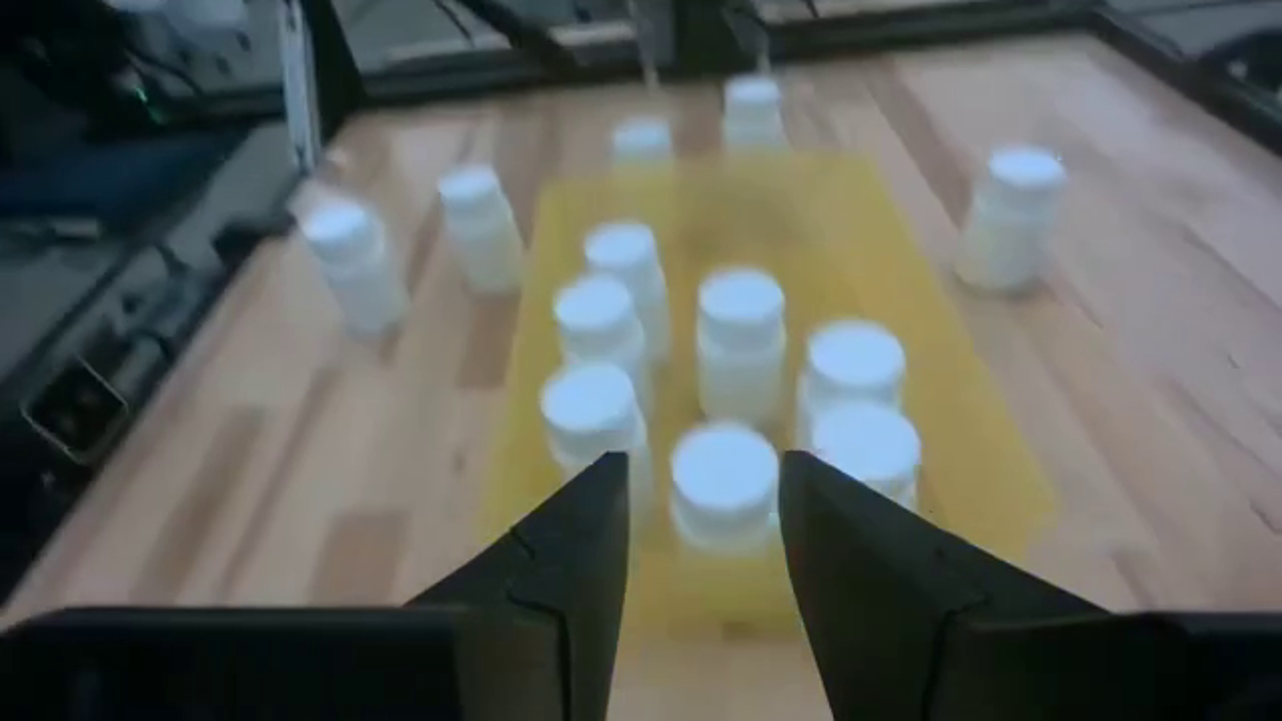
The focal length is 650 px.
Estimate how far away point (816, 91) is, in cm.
58.2
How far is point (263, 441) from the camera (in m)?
0.346
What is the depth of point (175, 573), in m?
0.293
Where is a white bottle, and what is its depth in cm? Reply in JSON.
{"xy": [742, 337], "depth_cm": 27.1}
